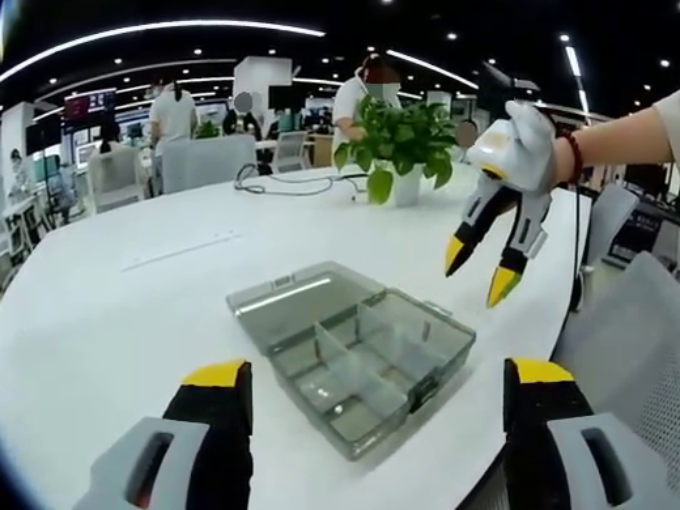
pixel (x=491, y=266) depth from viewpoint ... 0.443 m
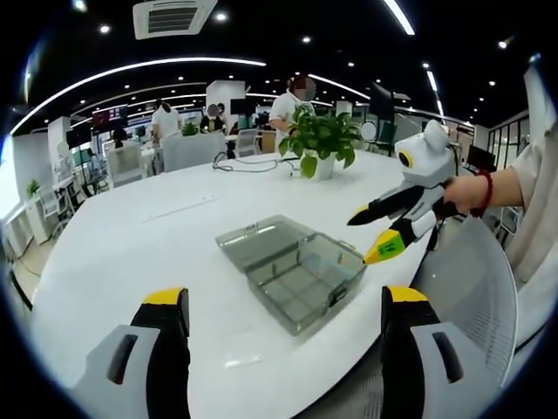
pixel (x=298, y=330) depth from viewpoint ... 0.189 m
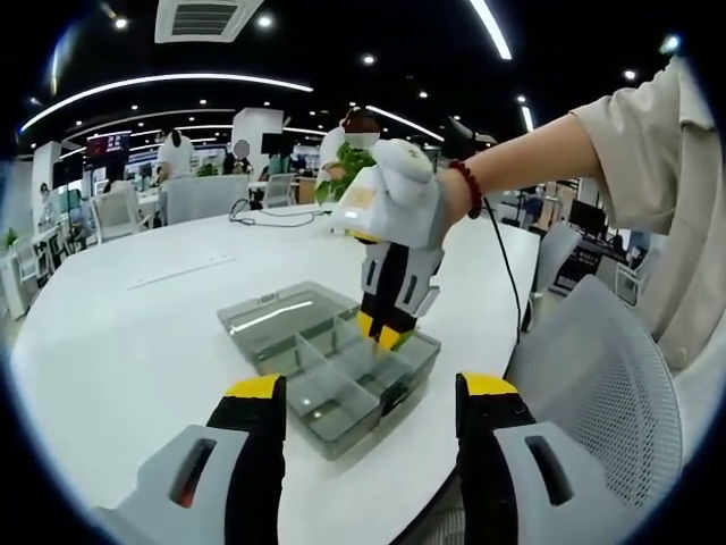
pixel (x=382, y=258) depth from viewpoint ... 0.228 m
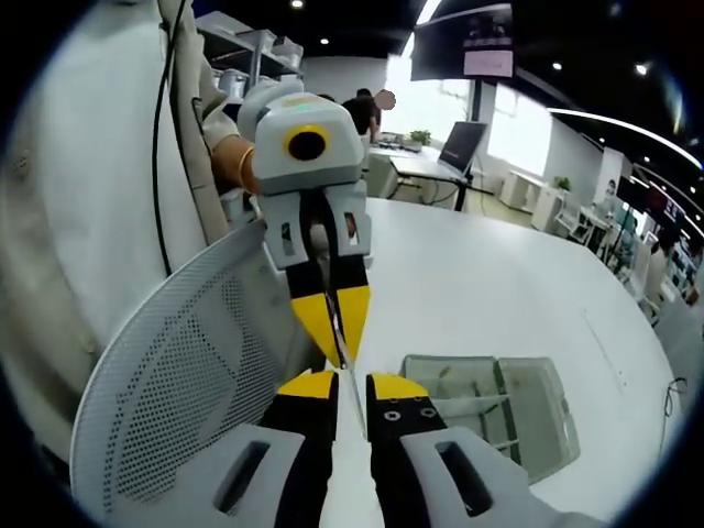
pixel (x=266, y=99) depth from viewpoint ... 0.120 m
